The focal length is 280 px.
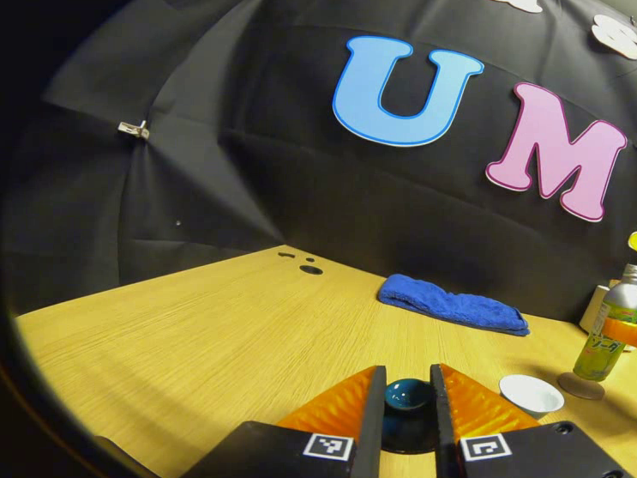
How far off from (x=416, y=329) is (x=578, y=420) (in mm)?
325

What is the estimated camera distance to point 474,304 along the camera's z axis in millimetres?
590

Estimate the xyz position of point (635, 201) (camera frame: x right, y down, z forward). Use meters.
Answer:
(0.851, -0.136, 0.374)

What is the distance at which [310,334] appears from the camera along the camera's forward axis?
360mm

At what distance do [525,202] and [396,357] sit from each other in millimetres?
531

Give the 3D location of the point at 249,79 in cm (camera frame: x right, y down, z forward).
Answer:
(-24.0, -48.2, 63.5)

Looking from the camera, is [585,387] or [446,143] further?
[446,143]

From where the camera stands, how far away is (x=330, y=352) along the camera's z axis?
0.321m

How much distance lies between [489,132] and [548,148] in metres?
0.165

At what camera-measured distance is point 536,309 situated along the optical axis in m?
0.581

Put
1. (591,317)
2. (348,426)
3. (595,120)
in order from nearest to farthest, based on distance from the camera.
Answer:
(348,426), (595,120), (591,317)

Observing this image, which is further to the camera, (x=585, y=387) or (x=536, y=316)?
(x=536, y=316)

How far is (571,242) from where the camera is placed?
0.500m

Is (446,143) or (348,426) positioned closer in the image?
(348,426)

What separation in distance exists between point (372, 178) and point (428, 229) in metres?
0.199

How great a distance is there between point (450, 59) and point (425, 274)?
64.8 centimetres

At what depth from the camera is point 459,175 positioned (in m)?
0.576

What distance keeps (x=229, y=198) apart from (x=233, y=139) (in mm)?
181

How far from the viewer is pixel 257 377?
9.38 inches

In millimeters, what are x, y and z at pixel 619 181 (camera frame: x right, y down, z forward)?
(779, -196, 394)

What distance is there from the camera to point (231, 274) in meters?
0.508

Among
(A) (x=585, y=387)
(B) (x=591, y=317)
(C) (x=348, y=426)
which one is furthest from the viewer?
(B) (x=591, y=317)

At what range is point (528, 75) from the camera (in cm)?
43.9
